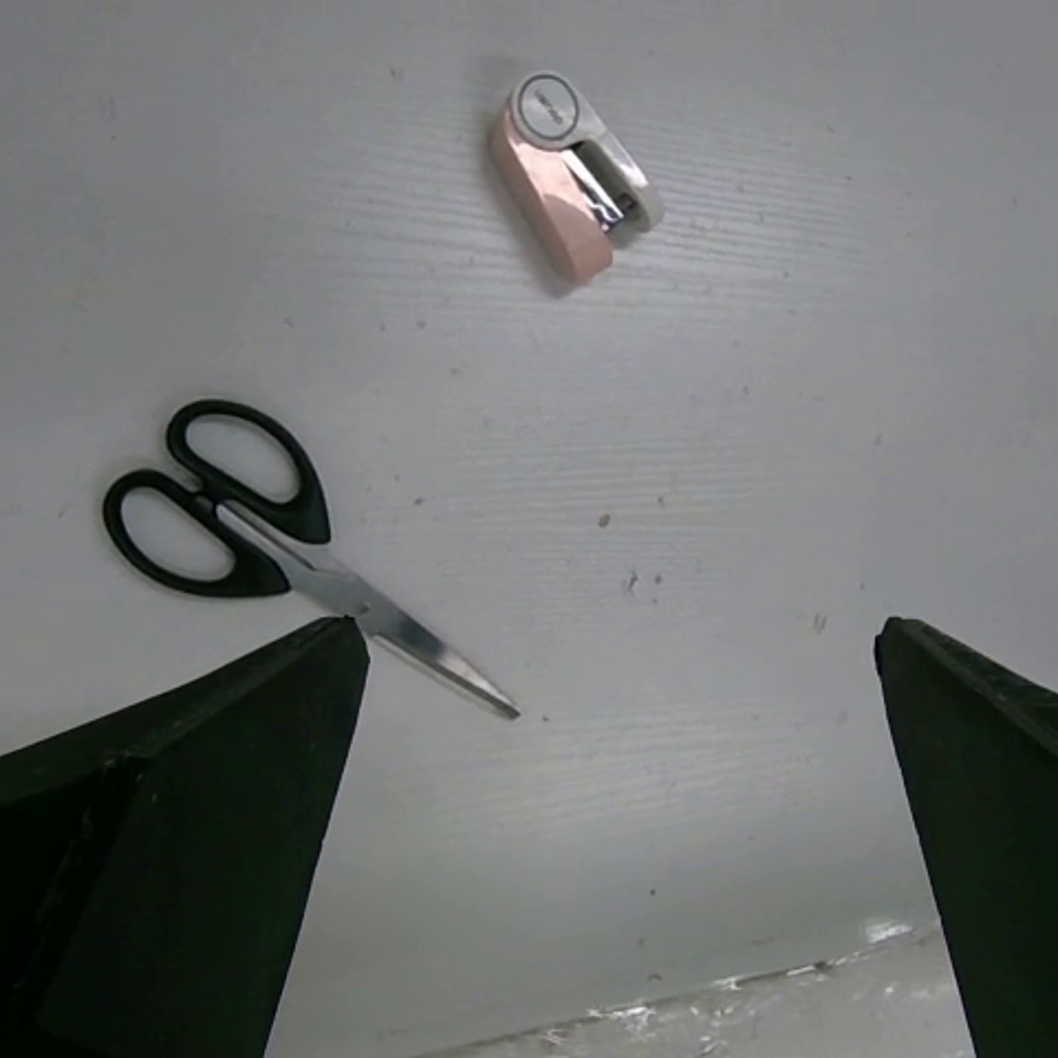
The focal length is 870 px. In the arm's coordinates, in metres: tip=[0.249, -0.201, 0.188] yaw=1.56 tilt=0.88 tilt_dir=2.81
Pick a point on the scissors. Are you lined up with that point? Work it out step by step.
Scissors: pixel (278, 541)
Spot straight below the gripper: (462, 553)
Offset right in the image ≈ -0.062 m
Offset up in the image ≈ 0.007 m
Image right, in the arm's axes = (cos(yaw), sin(yaw)) = (cos(1.56), sin(1.56)) = (0.011, 1.000)
Image up, in the arm's axes = (-sin(yaw), cos(yaw)) = (-1.000, 0.011)
Move = offset right * image right + offset up * image up = -0.062 * (0.011, 1.000) + 0.007 * (-1.000, 0.011) = (-0.008, -0.062) m
Target = tip + move = (0.249, -0.201) + (-0.008, -0.062) = (0.241, -0.263) m
Length of the move = sqrt((-0.008)^2 + (-0.062)^2) = 0.063 m
Lined up (within 0.02 m)? 0.063 >= 0.02, so no
